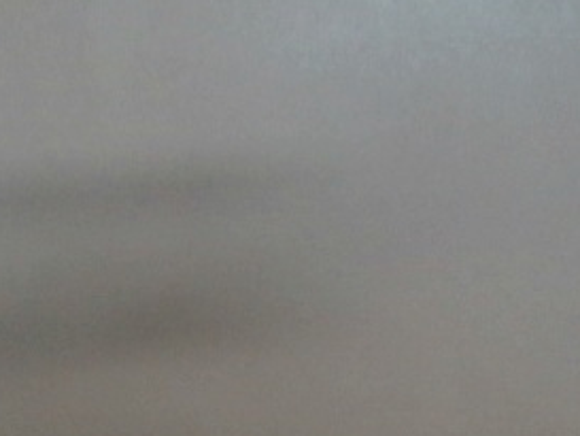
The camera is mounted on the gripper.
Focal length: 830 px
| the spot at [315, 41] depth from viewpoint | 57.6cm |
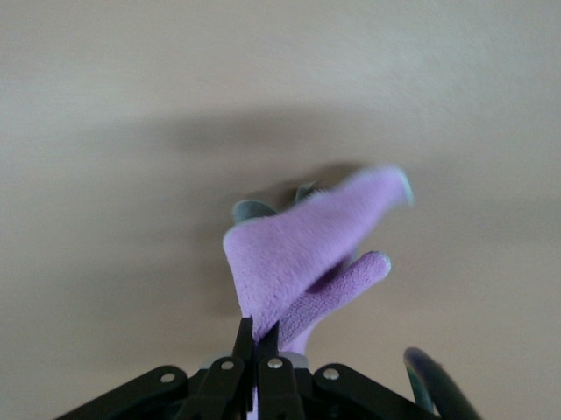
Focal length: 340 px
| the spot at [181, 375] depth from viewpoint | 11.0cm |
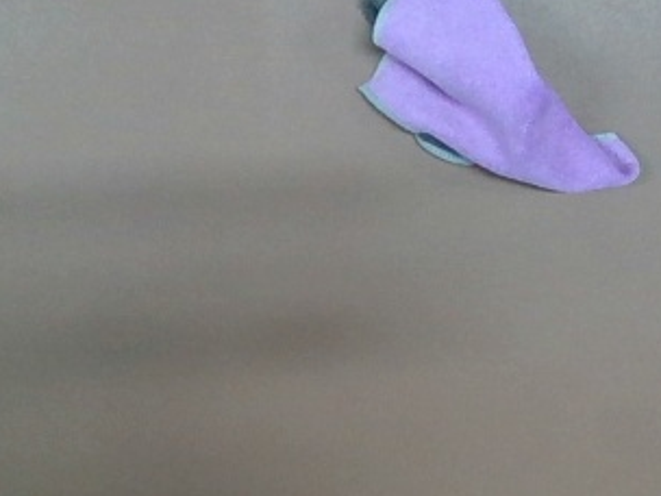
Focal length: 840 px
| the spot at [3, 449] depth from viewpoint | 67.2cm |
